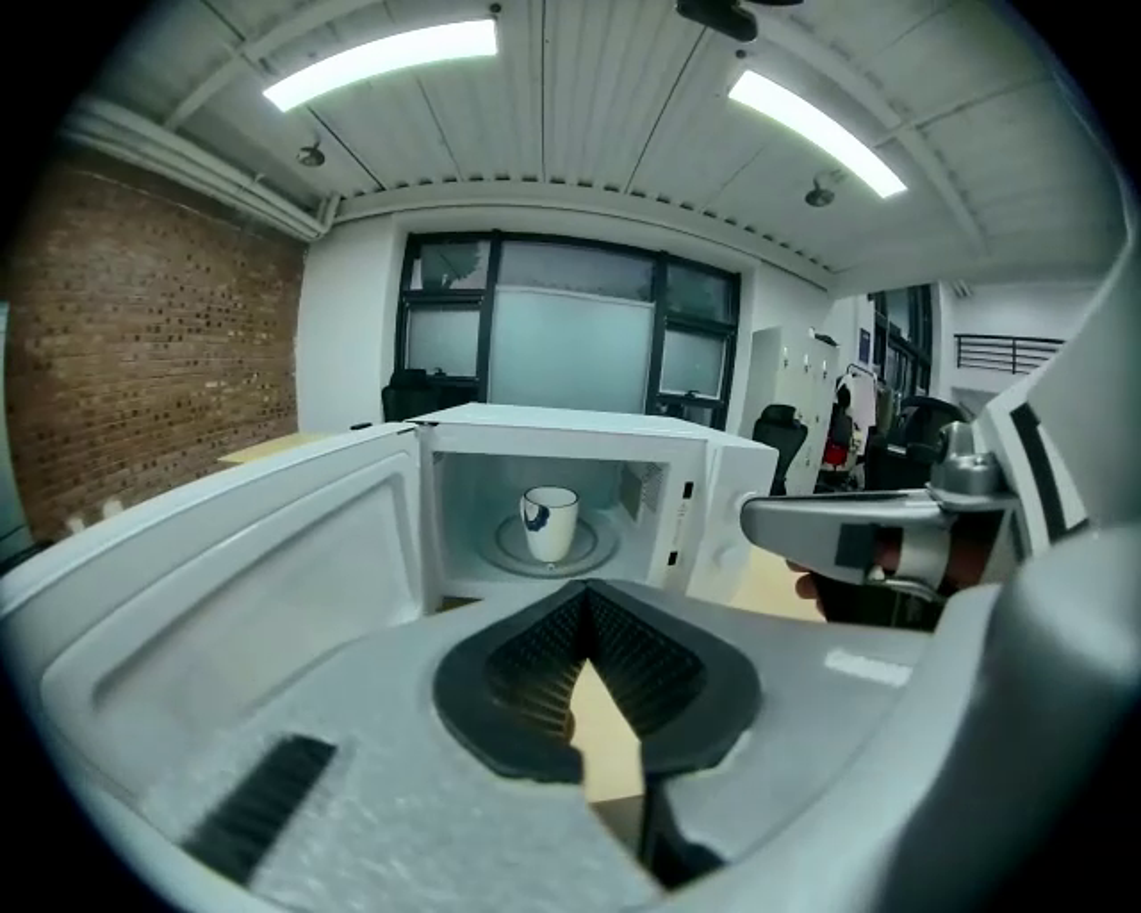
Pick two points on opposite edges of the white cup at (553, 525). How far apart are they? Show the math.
Actual span ≈ 7.3 cm
Opposite edges: (523, 525), (576, 525)
Apparent span = 576 - 523 = 53 px
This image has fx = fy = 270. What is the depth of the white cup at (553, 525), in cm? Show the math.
Depth = focal length * actual span / apparent span = 270 * 7.3 / 53 = 37.2 cm
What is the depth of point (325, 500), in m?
0.132
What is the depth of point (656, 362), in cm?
250.6
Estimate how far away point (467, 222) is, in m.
1.964
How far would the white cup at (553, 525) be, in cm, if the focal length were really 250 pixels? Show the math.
Depth = focal length * actual span / apparent span = 250 * 7.3 / 53 = 34.4 cm
